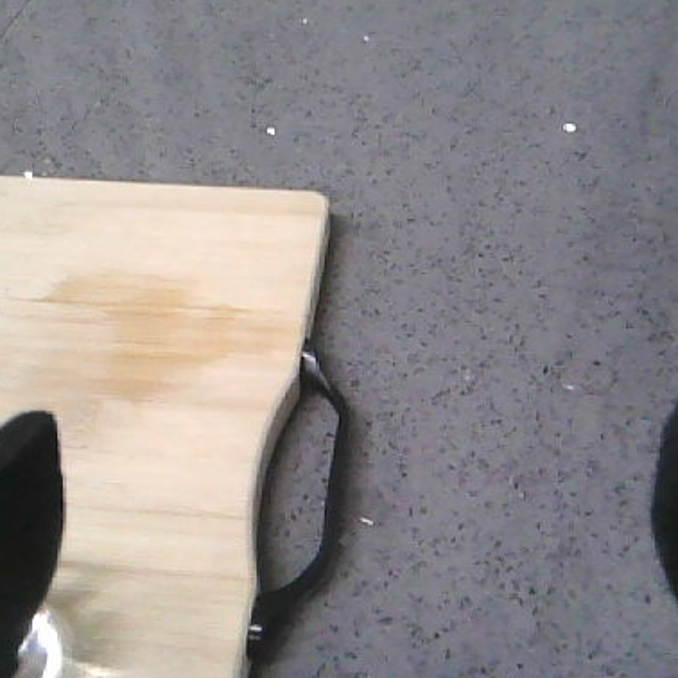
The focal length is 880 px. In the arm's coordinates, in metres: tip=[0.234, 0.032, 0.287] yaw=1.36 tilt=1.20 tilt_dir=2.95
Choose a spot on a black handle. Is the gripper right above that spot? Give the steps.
Black handle: at (275, 605)
Spot straight below the gripper: below the image
Offset right in the image: about -0.040 m
Offset up in the image: about 0.057 m
Image right, in the arm's axes = (cos(yaw), sin(yaw)) = (cos(1.36), sin(1.36)) = (0.209, 0.978)
Image up, in the arm's axes = (-sin(yaw), cos(yaw)) = (-0.978, 0.209)
Move = offset right * image right + offset up * image up = -0.040 * (0.209, 0.978) + 0.057 * (-0.978, 0.209) = (-0.064, -0.027) m
Goal = tip + move = (0.234, 0.032) + (-0.064, -0.027) = (0.170, 0.005) m
Distance to move = sqrt((-0.064)^2 + (-0.027)^2) = 0.069 m
Lined up (within 0.02 m)? 0.069 >= 0.02, so no
